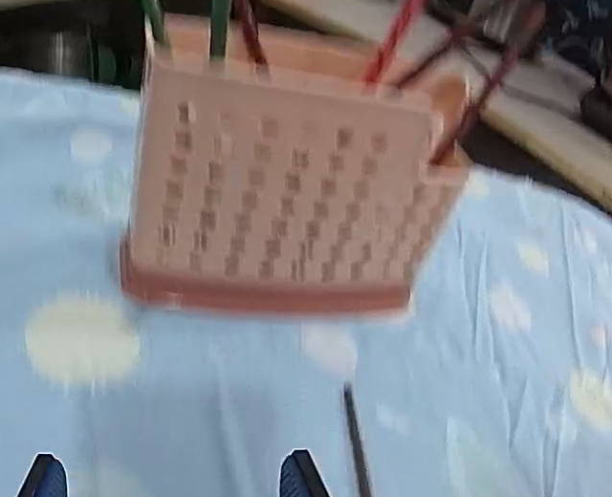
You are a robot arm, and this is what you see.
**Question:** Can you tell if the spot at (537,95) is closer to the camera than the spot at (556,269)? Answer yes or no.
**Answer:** No

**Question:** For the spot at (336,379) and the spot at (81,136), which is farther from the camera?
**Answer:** The spot at (81,136)

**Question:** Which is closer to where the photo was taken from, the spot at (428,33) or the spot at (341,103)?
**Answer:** The spot at (341,103)

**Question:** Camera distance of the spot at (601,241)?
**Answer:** 54.3 cm

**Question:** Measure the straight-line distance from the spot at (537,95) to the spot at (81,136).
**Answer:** 72.7 cm

